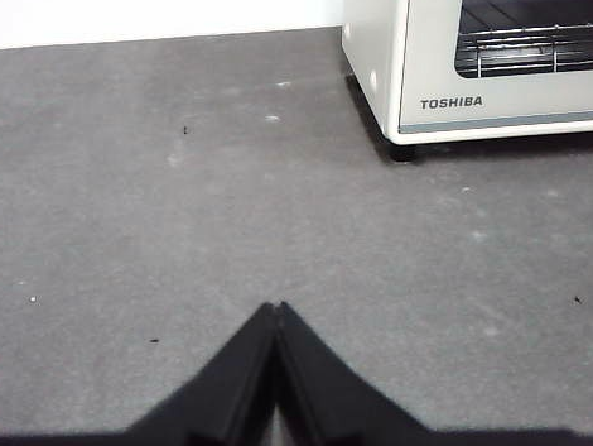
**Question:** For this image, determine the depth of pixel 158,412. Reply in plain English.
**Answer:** The depth is 8.5 cm.

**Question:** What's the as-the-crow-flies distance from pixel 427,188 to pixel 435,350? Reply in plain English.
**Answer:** Approximately 14.6 cm.

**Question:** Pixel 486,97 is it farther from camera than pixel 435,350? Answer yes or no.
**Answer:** Yes.

